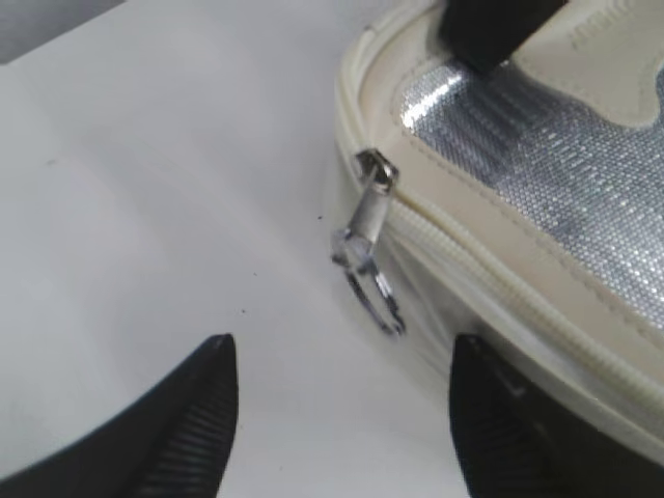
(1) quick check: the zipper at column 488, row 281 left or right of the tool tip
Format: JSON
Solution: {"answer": "right"}
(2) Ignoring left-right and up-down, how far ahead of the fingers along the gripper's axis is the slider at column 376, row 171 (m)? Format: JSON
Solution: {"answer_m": 0.011}
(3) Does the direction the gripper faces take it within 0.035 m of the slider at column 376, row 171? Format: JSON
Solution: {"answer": false}
